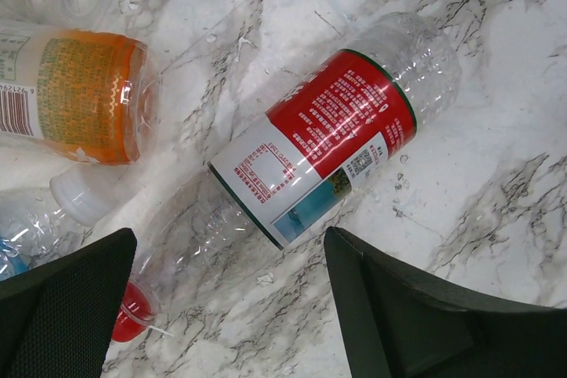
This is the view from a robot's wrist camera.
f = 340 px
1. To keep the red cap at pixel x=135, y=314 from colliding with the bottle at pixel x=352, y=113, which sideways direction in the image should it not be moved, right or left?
right
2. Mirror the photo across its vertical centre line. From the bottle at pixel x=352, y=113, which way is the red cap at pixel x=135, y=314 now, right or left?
right
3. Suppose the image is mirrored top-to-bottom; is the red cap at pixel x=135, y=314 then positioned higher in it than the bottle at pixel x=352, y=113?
yes
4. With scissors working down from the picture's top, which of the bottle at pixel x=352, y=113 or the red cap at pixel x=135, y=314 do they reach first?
the bottle
